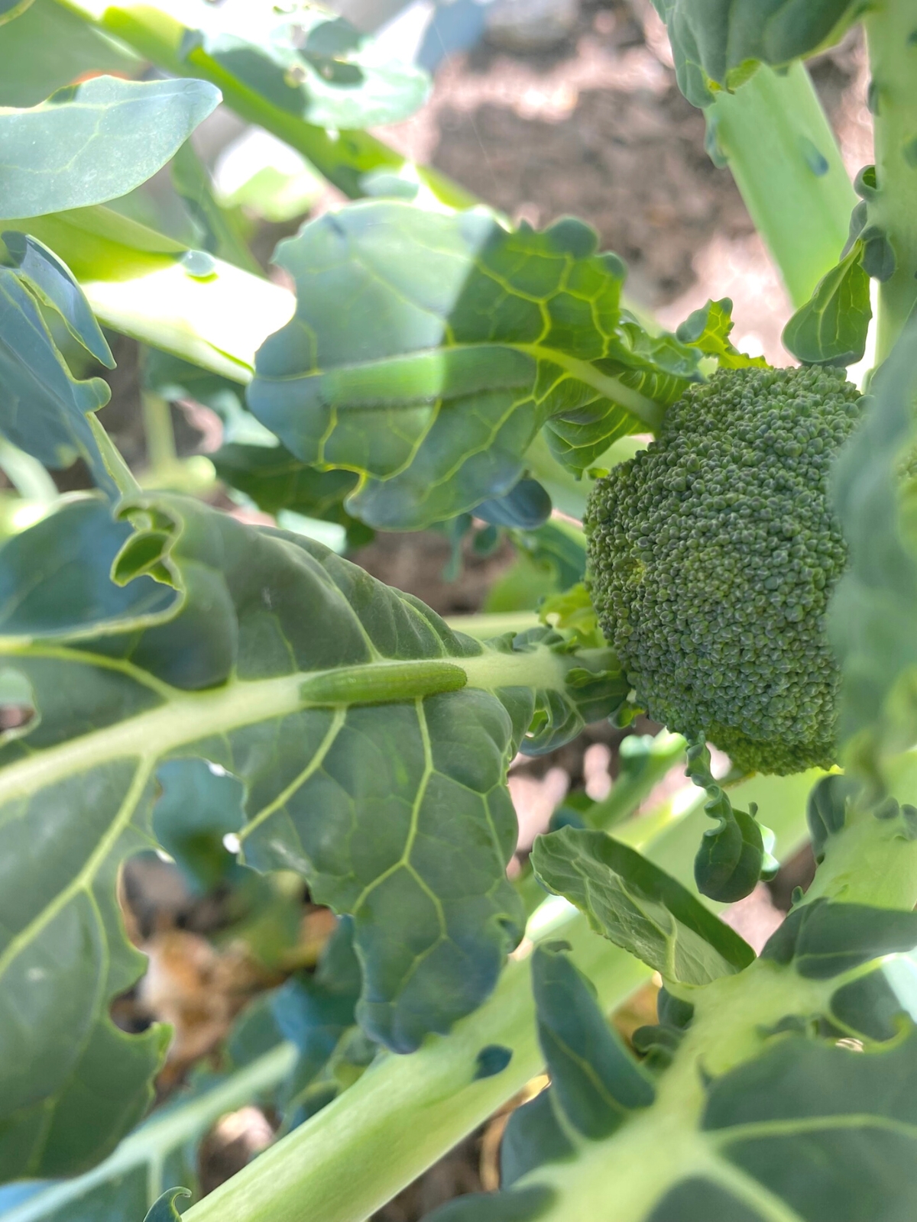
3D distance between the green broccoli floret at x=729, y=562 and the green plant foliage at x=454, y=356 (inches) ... 2.2
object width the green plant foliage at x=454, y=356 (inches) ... 1.8
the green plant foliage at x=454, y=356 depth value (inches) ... 8.1
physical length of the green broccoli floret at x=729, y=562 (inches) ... 2.6
